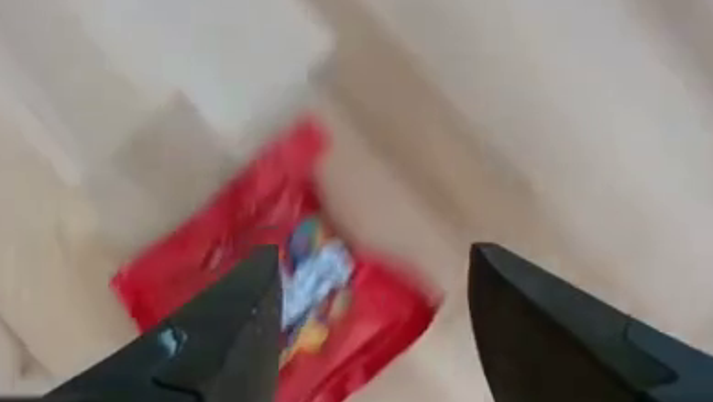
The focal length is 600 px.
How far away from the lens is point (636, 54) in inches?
6.50

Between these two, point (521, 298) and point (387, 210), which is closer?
point (521, 298)

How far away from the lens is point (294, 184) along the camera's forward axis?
0.16 metres

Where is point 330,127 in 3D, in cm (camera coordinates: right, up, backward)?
(-0.7, 2.1, -16.8)

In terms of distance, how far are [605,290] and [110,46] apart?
0.16 m

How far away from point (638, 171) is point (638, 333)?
0.357ft

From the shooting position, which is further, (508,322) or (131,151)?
(131,151)

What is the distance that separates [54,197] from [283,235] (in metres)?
0.07

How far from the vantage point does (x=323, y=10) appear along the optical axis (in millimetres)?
164

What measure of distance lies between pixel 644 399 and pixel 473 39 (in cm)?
12.3

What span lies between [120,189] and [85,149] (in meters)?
0.01

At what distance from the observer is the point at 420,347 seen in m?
0.18

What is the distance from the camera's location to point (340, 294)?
0.16 m

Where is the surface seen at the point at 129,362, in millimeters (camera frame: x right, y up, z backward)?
(-25, -17, -64)

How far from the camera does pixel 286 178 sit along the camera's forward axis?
0.16 metres

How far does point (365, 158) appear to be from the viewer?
16.9 cm

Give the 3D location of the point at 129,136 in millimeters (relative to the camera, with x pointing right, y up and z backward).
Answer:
(-65, 18, -168)

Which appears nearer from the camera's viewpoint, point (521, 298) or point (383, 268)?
point (521, 298)

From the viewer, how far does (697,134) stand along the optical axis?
0.552 ft

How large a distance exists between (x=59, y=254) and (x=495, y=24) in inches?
5.56

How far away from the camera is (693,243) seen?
0.17 metres
